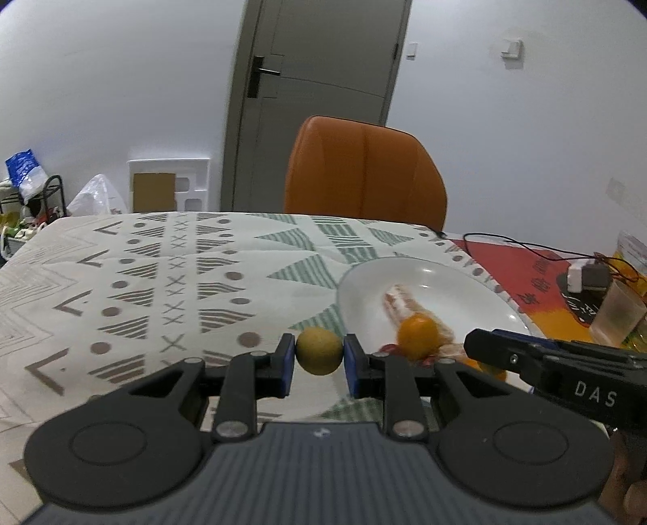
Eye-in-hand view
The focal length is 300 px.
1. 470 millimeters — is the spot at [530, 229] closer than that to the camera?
No.
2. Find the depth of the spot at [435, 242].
Approximately 482 millimeters.
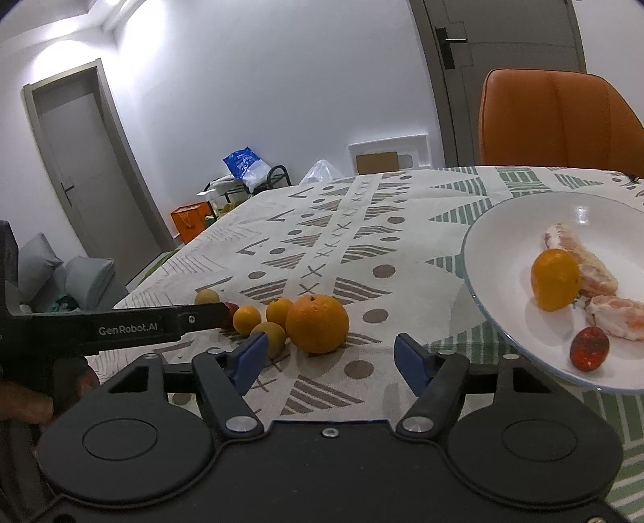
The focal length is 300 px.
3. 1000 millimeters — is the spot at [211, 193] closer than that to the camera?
No.
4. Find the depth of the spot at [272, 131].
Approximately 1745 millimeters.
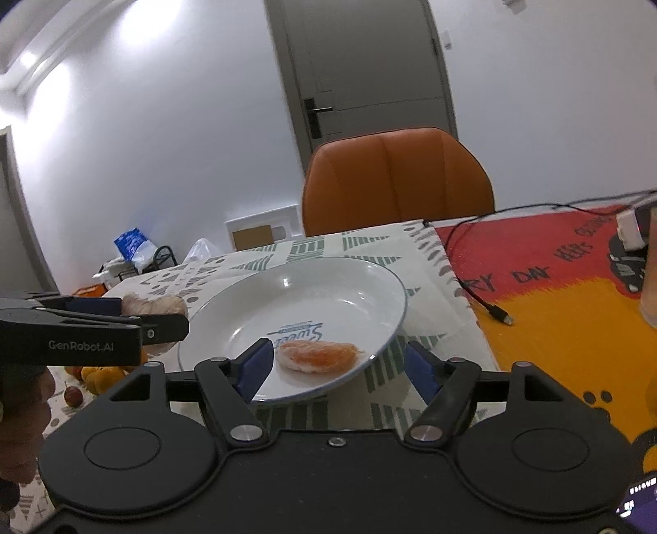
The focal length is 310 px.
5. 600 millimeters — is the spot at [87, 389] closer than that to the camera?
Yes.
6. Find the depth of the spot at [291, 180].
Approximately 1639 millimeters.
